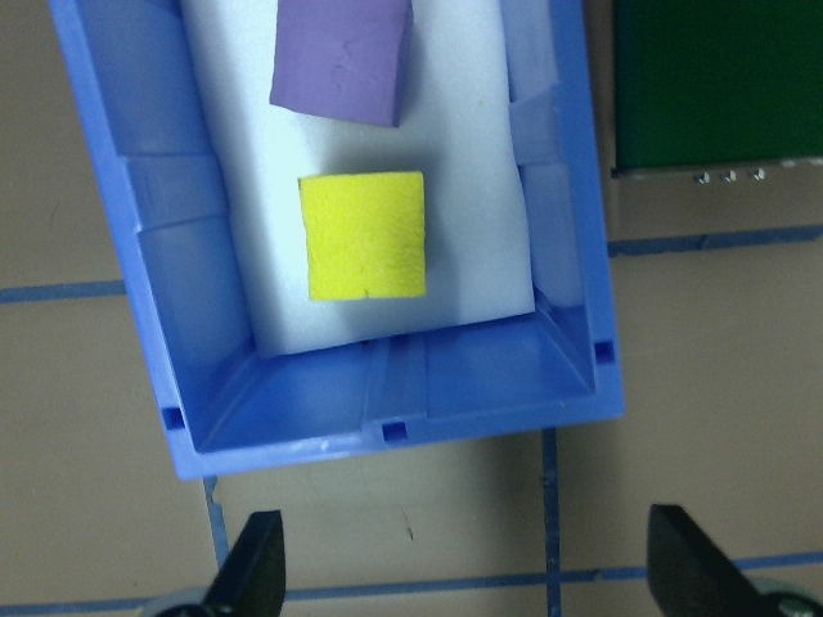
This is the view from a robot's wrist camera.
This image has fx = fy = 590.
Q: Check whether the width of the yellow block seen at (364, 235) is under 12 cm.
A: yes
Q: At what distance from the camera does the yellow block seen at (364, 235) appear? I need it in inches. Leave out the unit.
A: 12.0
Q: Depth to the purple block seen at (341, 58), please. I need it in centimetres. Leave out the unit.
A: 30.0
